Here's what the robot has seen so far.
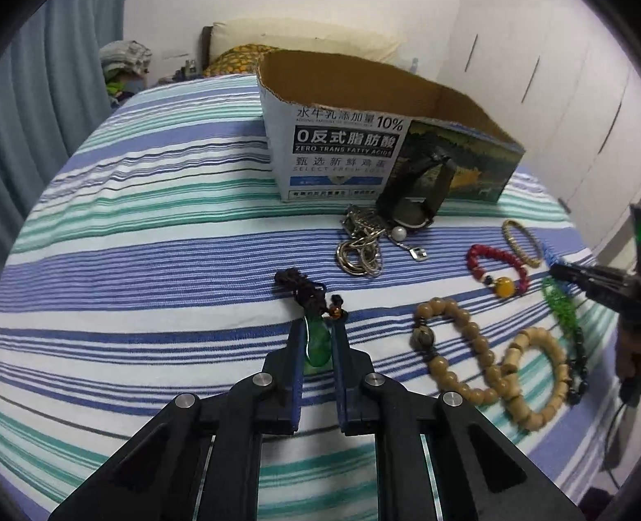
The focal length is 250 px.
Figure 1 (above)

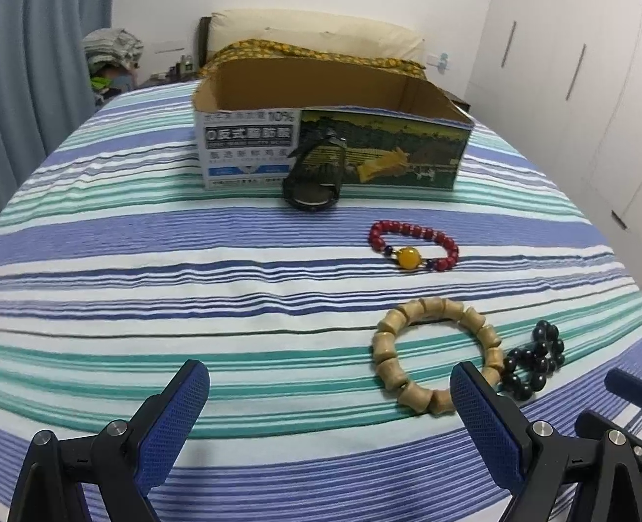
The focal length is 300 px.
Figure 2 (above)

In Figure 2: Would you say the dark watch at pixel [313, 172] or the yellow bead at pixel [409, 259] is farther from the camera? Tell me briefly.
The dark watch is further.
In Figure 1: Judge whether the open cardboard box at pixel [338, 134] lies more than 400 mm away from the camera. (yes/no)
no
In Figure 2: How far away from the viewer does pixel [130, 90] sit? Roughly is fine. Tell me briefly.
Estimated at 1672 mm.
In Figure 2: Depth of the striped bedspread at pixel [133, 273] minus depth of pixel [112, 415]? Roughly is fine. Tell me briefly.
71 mm farther.
